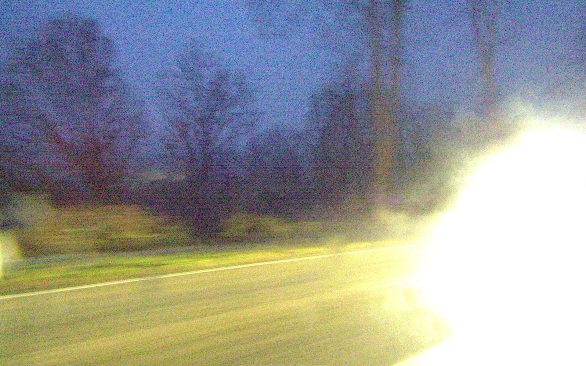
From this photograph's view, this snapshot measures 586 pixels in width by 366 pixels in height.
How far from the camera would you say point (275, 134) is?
47.8 m

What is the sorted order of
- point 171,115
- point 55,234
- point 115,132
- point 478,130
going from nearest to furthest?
point 55,234, point 478,130, point 115,132, point 171,115

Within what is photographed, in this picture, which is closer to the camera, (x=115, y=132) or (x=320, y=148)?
(x=115, y=132)

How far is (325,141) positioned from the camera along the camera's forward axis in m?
46.3

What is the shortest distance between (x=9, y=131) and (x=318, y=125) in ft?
115

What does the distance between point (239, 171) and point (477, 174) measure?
25.7 meters

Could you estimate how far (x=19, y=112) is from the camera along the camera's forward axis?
90.6ft

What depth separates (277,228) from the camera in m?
10.8

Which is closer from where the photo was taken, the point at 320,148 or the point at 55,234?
the point at 55,234

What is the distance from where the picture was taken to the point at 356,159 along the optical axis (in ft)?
155

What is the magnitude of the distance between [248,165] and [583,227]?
1731 inches

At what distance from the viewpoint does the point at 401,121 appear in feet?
47.8

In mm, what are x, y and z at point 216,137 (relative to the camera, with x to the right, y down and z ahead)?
(-10375, -6028, 39653)

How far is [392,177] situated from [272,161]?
106 ft

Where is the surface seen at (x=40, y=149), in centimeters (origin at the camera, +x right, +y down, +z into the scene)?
(-2983, -401, 3515)

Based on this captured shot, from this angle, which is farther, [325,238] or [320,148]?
[320,148]

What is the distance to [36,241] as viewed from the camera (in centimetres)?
797

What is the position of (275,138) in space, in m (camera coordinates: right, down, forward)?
(-3.05, -6.87, 45.75)

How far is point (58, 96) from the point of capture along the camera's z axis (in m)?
30.8

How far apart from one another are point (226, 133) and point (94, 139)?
13967 mm

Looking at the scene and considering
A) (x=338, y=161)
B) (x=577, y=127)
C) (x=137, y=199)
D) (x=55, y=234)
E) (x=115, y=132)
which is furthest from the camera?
(x=338, y=161)

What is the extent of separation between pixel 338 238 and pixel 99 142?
1194 inches

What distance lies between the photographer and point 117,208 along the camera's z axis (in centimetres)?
932
